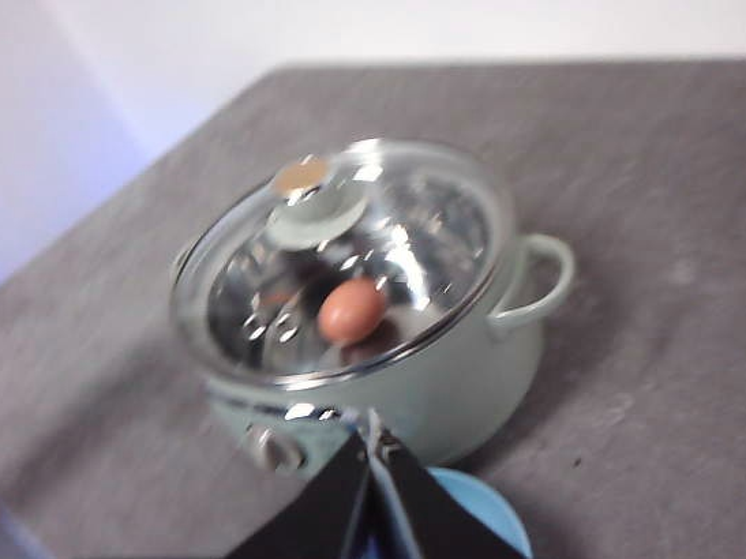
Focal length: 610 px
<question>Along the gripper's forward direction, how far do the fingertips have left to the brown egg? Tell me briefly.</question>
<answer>Roughly 11.9 in.</answer>
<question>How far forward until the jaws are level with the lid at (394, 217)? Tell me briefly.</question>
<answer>Approximately 14.1 in.</answer>
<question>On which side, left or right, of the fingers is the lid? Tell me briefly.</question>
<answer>Hmm, right.</answer>
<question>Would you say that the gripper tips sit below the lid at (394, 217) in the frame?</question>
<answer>Yes.</answer>
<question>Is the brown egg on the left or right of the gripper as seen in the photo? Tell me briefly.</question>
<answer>Left, no doubt.</answer>
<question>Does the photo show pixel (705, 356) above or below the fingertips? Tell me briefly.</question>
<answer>Pixel (705, 356) appears above the fingertips in the photo.</answer>
